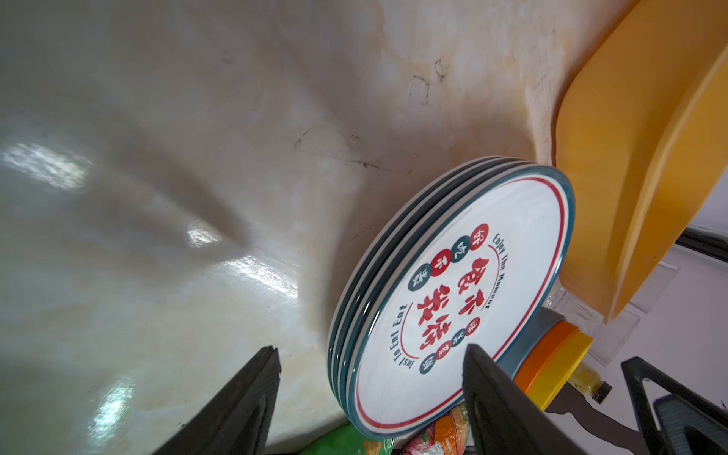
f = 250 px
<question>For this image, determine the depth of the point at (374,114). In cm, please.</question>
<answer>12.1 cm</answer>
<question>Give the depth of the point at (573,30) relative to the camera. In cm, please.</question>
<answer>17.4 cm</answer>
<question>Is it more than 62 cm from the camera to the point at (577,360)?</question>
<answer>nope</answer>
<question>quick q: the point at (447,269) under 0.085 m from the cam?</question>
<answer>nope</answer>
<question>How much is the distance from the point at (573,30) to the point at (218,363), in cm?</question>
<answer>29.3 cm</answer>
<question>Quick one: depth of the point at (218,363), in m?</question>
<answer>0.131 m</answer>
